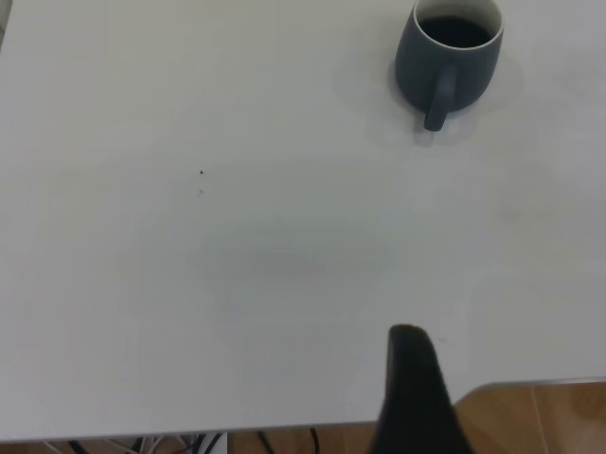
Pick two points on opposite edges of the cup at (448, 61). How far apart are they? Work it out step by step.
Physical size ≈ 9.2 cm
Edges: (397, 49), (492, 73)
Size in pixels = √((492 - 397)² + (73 - 49)²) = 98 px
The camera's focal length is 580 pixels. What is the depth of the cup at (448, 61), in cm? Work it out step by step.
Distance from the camera = focal length × physical size / size in pixels = 580 × 9.2 / 98 = 54.4 cm
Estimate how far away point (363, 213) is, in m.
0.530
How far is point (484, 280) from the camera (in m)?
0.500
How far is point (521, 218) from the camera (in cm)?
52.5
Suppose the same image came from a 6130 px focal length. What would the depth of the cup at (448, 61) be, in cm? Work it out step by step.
Distance from the camera = focal length × physical size / size in pixels = 6130 × 9.2 / 98 = 575.5 cm
